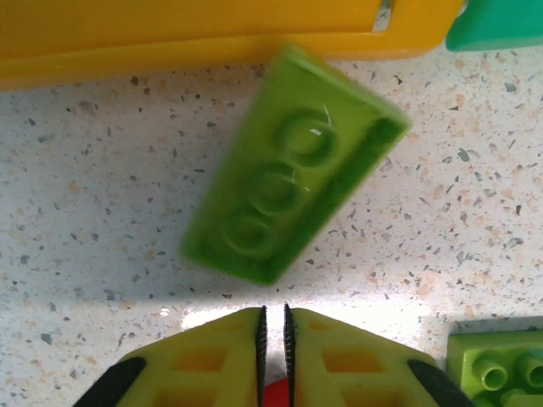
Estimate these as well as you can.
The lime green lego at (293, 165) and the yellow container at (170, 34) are 4.1cm apart.
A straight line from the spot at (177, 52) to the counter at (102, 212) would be 6.1cm long.
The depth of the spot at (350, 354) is 7.0cm.
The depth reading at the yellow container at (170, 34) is 6.9cm.
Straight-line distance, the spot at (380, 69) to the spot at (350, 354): 8.5cm.
